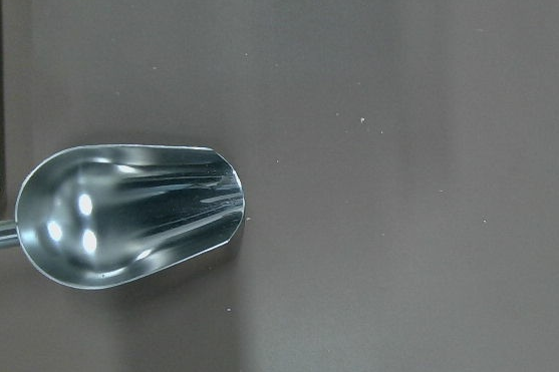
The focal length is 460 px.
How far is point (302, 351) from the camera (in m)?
0.359
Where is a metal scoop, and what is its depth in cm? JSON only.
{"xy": [128, 217], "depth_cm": 33.0}
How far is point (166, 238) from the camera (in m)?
0.337
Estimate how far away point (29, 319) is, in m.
0.359
